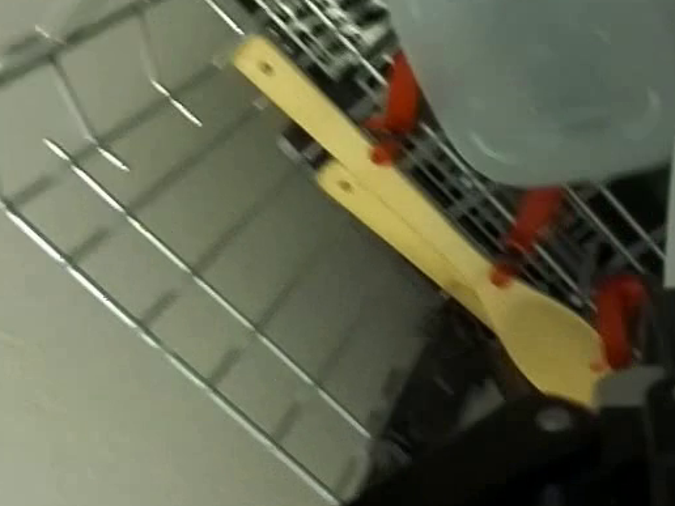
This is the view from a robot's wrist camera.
Of the surface at <458, 364> and the similar translucent bowl seen at <542, 15>, the shallower in depth is the similar translucent bowl seen at <542, 15>.
In this image, the depth of the surface at <425, 93> is roughly 450 mm.
The surface at <267, 88> has a depth from the camera of 539 mm.
From where the picture was taken, the surface at <519, 441> is about 115 mm away.
